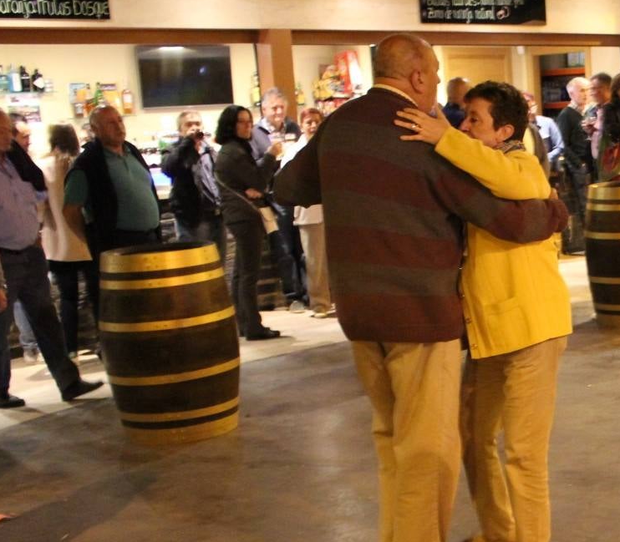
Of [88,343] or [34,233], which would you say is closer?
[34,233]

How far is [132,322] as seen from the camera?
5.05m

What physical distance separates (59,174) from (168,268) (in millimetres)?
2686

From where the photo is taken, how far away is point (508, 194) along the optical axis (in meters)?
3.08

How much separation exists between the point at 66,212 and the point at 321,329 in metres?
2.27

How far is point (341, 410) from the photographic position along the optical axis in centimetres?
554

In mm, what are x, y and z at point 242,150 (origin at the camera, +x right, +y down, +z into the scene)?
(-471, -843, 7530)

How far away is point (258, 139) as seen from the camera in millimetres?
8594

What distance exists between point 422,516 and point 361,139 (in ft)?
3.67

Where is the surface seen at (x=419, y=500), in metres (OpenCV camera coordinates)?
(0.32, 0.68, 3.16)

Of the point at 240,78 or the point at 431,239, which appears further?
the point at 240,78

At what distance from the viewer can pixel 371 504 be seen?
13.6 ft

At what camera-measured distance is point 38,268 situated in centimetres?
621

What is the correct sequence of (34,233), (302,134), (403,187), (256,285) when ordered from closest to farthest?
(403,187) → (34,233) → (256,285) → (302,134)

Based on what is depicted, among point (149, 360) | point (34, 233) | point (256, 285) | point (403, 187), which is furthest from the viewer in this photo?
point (256, 285)

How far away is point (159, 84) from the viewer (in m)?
10.1

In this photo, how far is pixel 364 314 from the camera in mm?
3103

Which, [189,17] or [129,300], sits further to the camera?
[189,17]

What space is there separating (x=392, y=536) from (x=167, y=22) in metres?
6.13

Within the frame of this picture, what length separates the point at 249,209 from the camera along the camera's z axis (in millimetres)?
7428

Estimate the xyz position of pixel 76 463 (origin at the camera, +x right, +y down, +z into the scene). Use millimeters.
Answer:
(-1099, 908, 5080)

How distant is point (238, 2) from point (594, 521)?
20.7 feet

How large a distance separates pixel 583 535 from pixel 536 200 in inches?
48.6
